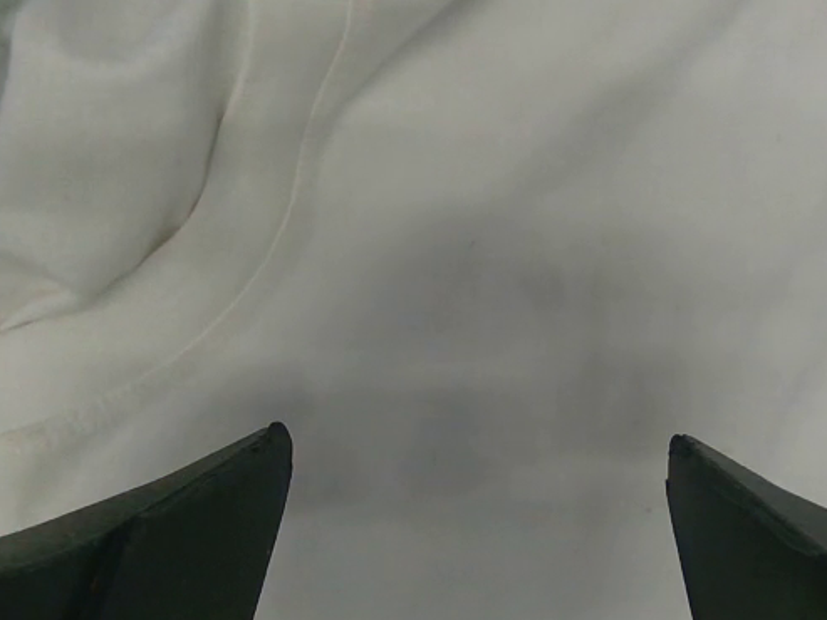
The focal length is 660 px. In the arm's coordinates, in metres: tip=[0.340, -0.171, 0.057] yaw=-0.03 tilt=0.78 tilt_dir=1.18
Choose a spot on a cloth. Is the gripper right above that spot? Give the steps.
Cloth: at (499, 227)
Where the gripper would land: (431, 405)
Error right in the picture ≈ 0.019 m
Error up in the picture ≈ 0.052 m
Picture right, in the arm's axes = (cos(yaw), sin(yaw)) = (cos(-0.03), sin(-0.03)) = (1.000, -0.030)
Picture up, in the arm's axes = (-sin(yaw), cos(yaw)) = (0.030, 1.000)
Move = error right × picture right + error up × picture up = 0.019 × (1.000, -0.030) + 0.052 × (0.030, 1.000) = (0.021, 0.051) m
New position = tip + move = (0.340, -0.171) + (0.021, 0.051) = (0.361, -0.120) m
Length of the move = √(0.021² + 0.051²) = 0.055 m
Lined up (within 0.02 m)? 0.055 ≥ 0.02, so no
